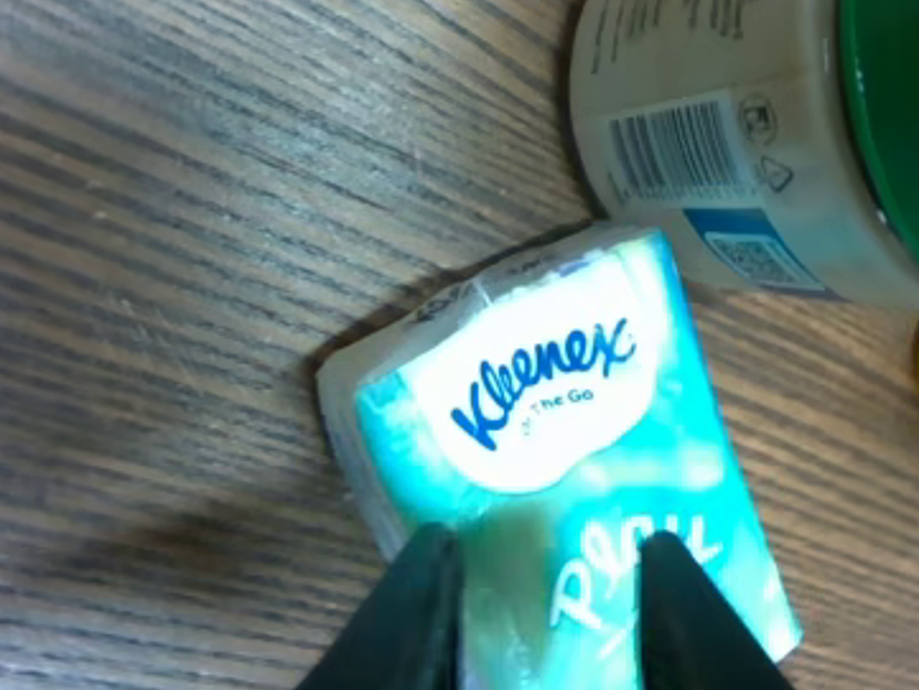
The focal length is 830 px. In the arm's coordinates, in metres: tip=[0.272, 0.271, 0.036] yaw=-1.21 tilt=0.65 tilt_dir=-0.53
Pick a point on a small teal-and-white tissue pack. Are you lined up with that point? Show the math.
Small teal-and-white tissue pack: at (525, 434)
Where the gripper would land if it went straight down: (531, 543)
Gap right in the picture ≈ 0.001 m
Gap up in the picture ≈ 0.014 m
Picture right, in the arm's axes = (cos(yaw), sin(yaw)) = (cos(-1.21), sin(-1.21)) = (0.353, -0.936)
Picture up, in the arm's axes = (-sin(yaw), cos(yaw)) = (0.936, 0.353)
Move = gap right * picture right + gap up * picture up = 0.001 * (0.353, -0.936) + 0.014 * (0.936, 0.353) = (0.013, 0.004) m
New position = tip + move = (0.272, 0.271) + (0.013, 0.004) = (0.285, 0.275) m
Distance to move = sqrt(0.013^2 + 0.004^2) = 0.014 m
Lined up (within 0.02 m)? 0.014 < 0.02, so yes
